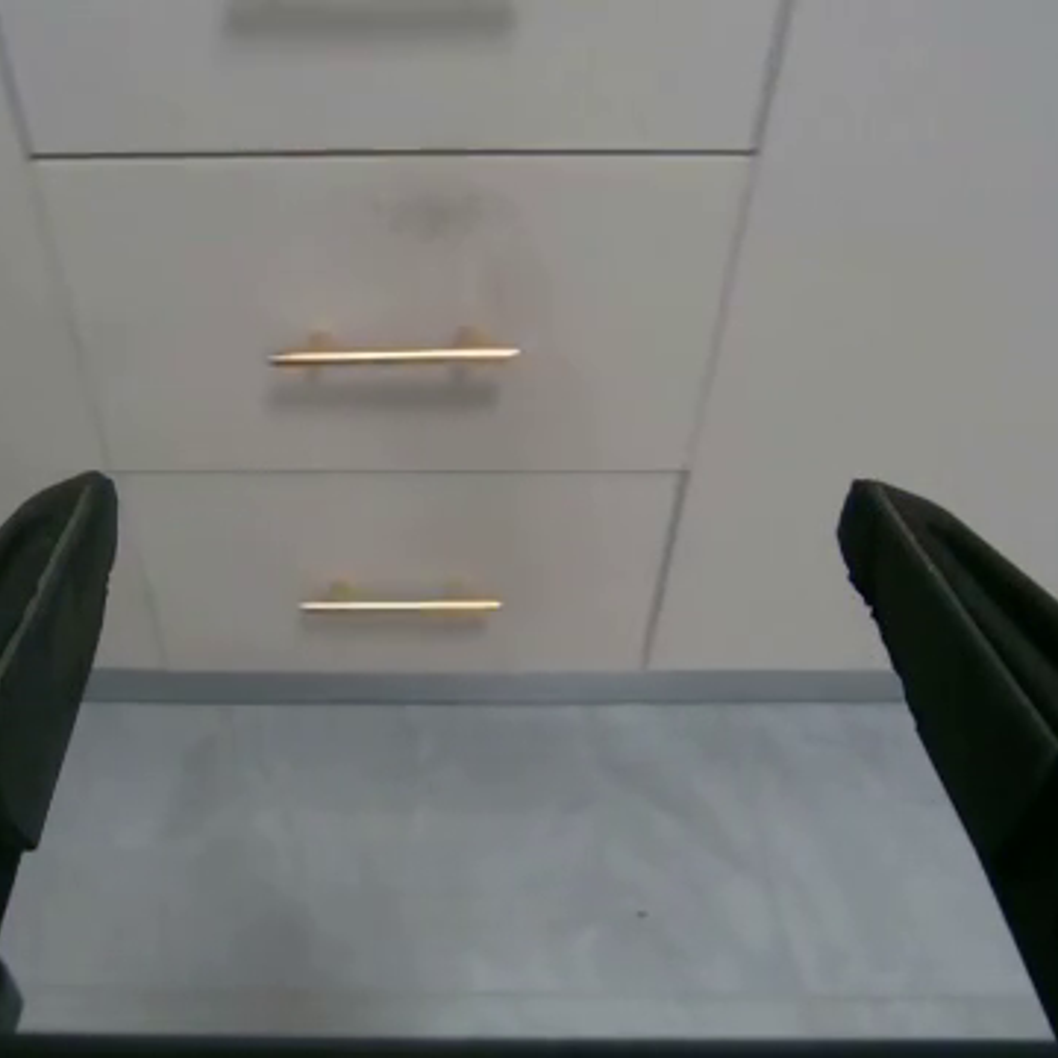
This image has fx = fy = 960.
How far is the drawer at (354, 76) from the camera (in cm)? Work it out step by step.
Actual size ~ 41.2 cm
Edges: (16, 76), (765, 76)
Size in pixels = 765 - 16 = 749 px
Depth = focal length * actual size / size in pixels = 960 * 41.2 / 749 = 52.8 cm
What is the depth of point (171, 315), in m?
0.627
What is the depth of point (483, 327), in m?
0.638
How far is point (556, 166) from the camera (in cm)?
56.3
